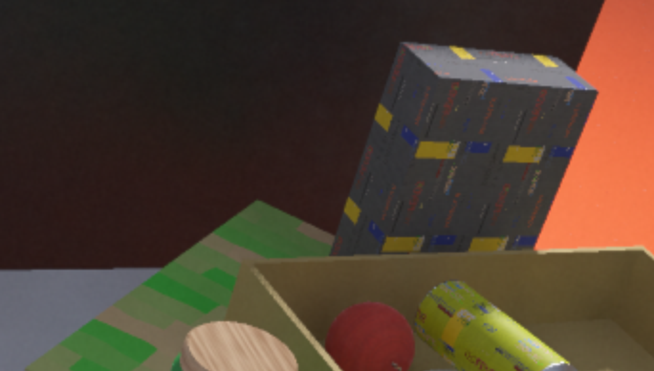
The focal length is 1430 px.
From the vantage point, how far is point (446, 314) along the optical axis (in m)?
1.023

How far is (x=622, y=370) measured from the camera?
3.839 feet

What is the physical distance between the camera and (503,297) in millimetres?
1158

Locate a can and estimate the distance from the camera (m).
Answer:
(498, 354), 0.977 m

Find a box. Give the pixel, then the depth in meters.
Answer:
(463, 152), 1.110 meters

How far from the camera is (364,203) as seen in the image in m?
1.144

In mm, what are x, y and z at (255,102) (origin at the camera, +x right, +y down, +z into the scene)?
(-62, -71, 1237)

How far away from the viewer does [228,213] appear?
128.6cm

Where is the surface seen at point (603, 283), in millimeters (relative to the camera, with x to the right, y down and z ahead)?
(237, 84, 1216)

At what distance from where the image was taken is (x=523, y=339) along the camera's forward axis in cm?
98.2

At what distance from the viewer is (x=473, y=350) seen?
0.994 m

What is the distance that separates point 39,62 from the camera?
1.122 metres

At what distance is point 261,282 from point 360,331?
0.079 m
